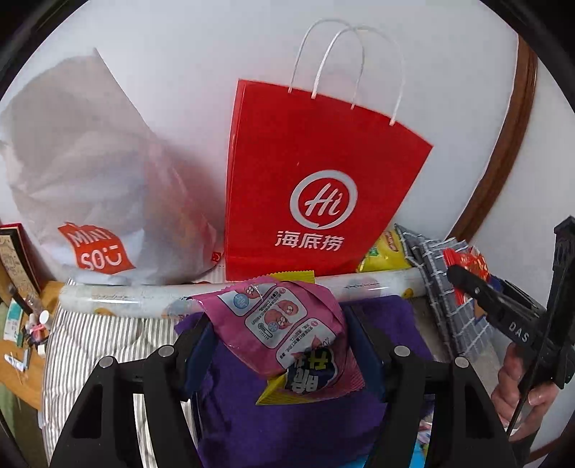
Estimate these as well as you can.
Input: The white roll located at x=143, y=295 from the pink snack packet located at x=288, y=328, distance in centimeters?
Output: 22.0 centimeters
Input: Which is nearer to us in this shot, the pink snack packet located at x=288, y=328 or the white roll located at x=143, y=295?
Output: The pink snack packet
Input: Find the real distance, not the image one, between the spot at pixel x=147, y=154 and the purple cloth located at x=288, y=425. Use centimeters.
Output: 32.2 centimeters
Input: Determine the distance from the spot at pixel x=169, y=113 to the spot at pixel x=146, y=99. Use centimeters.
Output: 4.6 centimeters
